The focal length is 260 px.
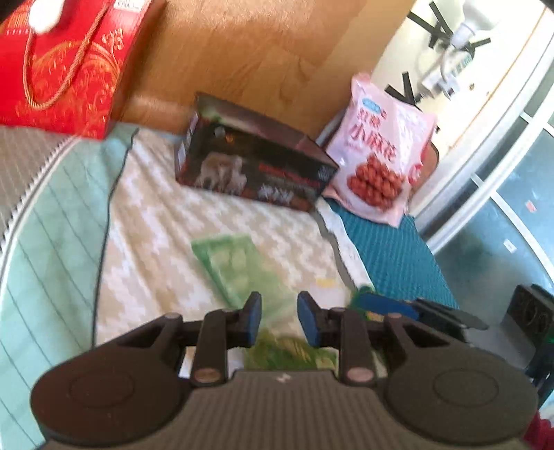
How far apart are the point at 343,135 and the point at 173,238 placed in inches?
12.72

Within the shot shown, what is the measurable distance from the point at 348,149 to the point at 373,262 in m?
0.19

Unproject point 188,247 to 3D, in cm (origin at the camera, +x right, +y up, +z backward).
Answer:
(-8.2, -0.8, -21.0)

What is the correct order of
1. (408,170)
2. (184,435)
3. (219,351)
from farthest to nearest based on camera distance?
(408,170) → (219,351) → (184,435)

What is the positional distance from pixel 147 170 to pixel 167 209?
0.07 m

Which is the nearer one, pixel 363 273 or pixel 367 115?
pixel 363 273

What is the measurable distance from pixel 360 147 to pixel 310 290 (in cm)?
26.6

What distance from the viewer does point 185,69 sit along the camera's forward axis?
0.31m

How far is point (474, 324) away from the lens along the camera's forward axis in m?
0.18

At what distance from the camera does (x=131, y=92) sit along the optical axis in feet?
0.99

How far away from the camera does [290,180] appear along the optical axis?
1.064 feet

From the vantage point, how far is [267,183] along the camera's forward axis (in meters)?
0.32

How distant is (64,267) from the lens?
0.13 metres

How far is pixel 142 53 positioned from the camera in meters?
0.26

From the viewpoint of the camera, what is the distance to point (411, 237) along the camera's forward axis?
52.6 centimetres

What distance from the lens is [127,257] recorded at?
0.558ft

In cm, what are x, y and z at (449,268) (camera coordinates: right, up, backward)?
(45.8, -8.6, -60.8)

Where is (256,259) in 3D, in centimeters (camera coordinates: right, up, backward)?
(-2.4, -1.9, -22.4)

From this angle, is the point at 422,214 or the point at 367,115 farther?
the point at 422,214

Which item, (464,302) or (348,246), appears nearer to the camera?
(348,246)

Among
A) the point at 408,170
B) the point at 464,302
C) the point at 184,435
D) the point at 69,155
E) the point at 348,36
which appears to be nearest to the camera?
the point at 184,435

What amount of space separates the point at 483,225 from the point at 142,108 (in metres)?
0.80

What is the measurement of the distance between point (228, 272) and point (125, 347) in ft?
0.43
